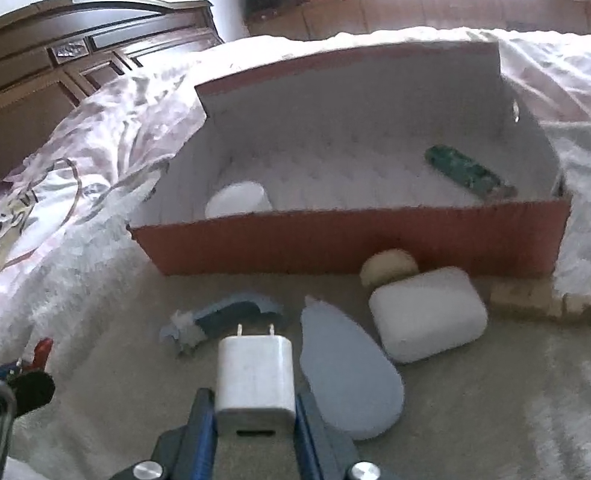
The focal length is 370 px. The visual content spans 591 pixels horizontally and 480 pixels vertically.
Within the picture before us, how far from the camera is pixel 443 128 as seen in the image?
29.8cm

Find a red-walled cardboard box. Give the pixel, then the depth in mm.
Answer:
(344, 247), 200 mm

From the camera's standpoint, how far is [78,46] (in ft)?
3.511

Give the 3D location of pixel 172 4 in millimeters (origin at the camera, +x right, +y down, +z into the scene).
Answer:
(-557, -1229, 1520)

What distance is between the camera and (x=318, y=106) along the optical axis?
0.316 meters

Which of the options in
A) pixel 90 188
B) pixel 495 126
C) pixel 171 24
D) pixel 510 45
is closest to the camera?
pixel 495 126

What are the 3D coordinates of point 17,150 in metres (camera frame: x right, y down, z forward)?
(-0.736, -0.287, 0.781)

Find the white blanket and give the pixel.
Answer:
(567,407)

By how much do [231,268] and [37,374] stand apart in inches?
5.51

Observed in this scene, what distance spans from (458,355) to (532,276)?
0.069 metres

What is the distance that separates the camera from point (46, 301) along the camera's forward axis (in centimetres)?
27.4

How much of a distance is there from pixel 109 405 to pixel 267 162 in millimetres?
252

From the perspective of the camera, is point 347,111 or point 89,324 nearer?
point 89,324

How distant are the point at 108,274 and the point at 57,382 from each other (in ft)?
0.338

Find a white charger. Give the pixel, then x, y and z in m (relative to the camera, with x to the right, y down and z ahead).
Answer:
[256,376], at (-0.011, 0.041, 0.104)

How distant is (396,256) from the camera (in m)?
0.181

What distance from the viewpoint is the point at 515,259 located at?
0.569ft

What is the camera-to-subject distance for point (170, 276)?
266mm

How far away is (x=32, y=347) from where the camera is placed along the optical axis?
0.237 m

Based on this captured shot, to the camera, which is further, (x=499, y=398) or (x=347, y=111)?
(x=347, y=111)
